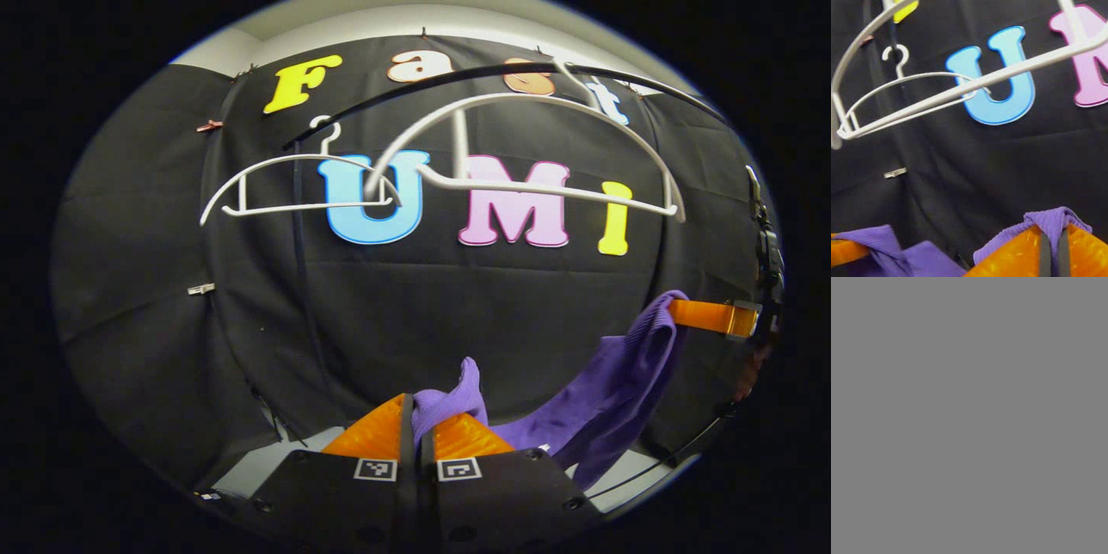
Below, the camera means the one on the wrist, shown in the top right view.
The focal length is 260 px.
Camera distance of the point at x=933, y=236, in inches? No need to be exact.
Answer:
48 inches
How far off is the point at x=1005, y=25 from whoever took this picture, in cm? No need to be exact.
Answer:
66 centimetres
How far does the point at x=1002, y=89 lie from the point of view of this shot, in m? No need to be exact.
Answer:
0.73 metres
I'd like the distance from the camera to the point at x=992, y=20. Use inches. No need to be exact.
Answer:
27 inches
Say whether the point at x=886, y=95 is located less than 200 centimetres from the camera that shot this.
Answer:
yes
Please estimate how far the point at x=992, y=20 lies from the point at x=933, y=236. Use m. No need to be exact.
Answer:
1.14 metres
